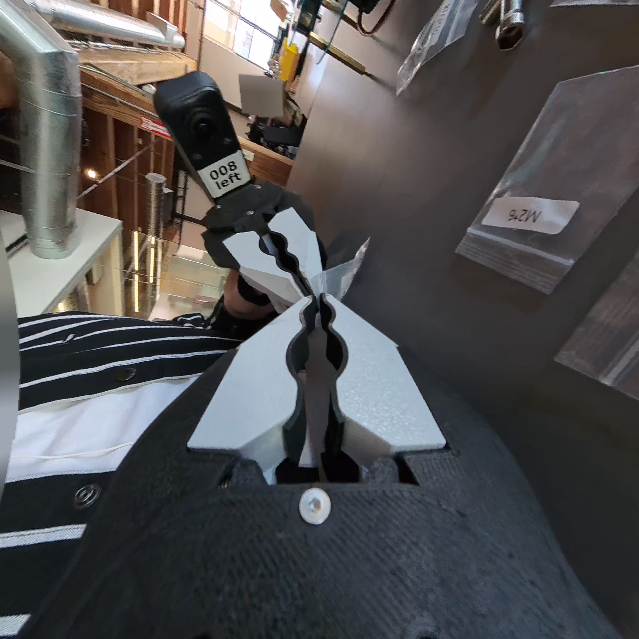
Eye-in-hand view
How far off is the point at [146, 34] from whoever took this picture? Its depth is about 400.3 centimetres.
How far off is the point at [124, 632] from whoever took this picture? Its depth is about 3.7 centimetres.
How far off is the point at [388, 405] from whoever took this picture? Its depth is about 7.4 centimetres.
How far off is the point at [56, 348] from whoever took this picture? Its depth is about 25.3 centimetres.
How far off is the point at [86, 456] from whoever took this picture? Its depth is about 18.1 centimetres.
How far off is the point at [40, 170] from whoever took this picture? Its depth is about 219.4 centimetres.
